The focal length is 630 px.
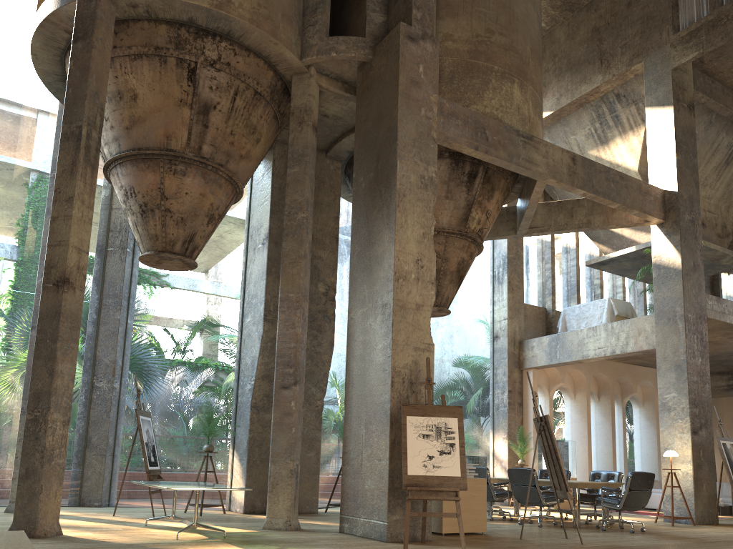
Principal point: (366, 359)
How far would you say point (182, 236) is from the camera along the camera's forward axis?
8846 mm

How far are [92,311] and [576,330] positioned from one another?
30234mm

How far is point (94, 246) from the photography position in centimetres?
4886

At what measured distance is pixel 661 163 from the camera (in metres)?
12.4

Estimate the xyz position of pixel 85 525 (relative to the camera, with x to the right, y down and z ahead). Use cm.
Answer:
(-347, 205, 777)

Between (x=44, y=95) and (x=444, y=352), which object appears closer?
(x=44, y=95)

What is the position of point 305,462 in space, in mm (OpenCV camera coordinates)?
(-1051, 1767, 10806)

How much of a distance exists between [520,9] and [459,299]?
4987cm

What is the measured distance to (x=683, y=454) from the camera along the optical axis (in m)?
11.3

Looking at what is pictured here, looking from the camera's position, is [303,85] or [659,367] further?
[659,367]

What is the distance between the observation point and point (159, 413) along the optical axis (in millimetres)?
41770

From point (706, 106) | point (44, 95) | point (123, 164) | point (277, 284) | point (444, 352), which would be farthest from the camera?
point (444, 352)

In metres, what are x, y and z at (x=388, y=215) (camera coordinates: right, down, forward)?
(0.27, -1.78, 7.77)

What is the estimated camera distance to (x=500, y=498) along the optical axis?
10.6 m

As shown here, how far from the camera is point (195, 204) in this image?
28.8 ft

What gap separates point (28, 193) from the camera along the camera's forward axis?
1634 inches

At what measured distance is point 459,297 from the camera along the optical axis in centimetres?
6043

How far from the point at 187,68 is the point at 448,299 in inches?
222

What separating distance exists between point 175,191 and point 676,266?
29.8 ft

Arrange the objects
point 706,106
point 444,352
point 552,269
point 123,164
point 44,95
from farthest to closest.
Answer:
1. point 444,352
2. point 44,95
3. point 552,269
4. point 706,106
5. point 123,164

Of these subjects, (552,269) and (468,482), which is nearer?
(468,482)

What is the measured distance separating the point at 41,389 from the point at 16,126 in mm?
44039

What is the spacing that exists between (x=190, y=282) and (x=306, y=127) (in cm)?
3935
